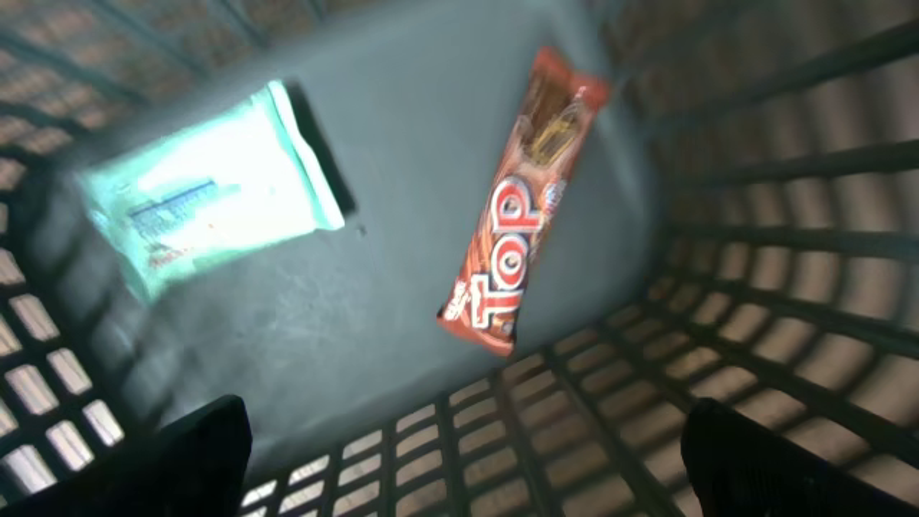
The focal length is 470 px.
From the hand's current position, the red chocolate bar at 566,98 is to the right.
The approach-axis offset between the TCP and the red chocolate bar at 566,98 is 223 mm.
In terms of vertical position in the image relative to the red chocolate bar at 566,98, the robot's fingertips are further down.
